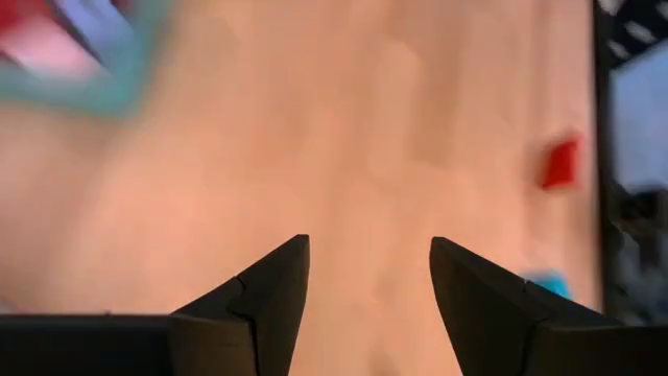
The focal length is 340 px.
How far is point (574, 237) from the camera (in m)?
0.355
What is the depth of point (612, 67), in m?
0.447
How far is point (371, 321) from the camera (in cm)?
27.7
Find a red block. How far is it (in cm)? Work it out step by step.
Pixel: (559, 171)
Edge pixels: (546, 162), (577, 164)
Size in pixels = √((577 − 546)² + (164 − 162)²) = 31 px
Actual size ≈ 3.1 cm
Distance from the camera = focal length × actual size / size in pixels = 340 × 3.1 / 31 = 34.0 cm
